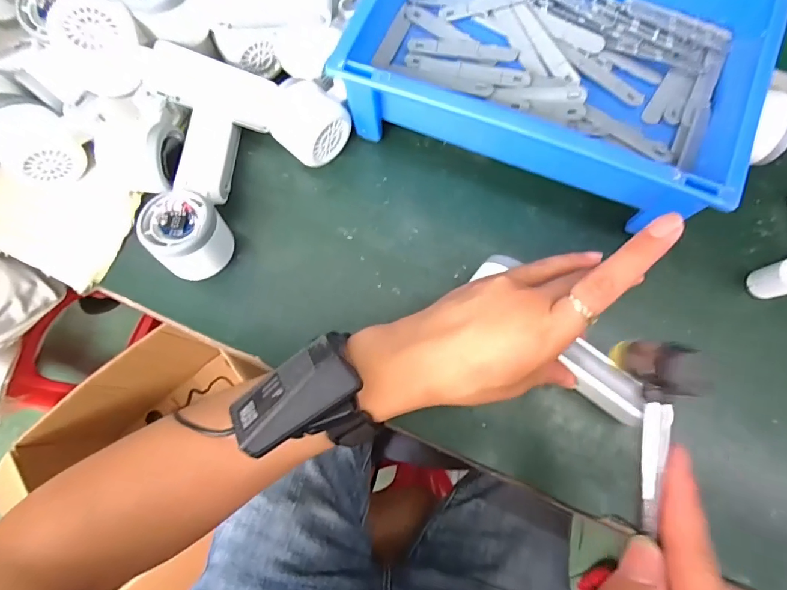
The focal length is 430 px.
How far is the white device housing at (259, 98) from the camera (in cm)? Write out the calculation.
Edge pixels: (142, 49), (344, 146)
Physical size ≈ 19.5 cm
Apparent size = sqrt((344 - 142)^2 + (146 - 49)^2) = 224 px
Distance = focal length * physical size / apparent size = 430 * 19.5 / 224 = 37.4 cm
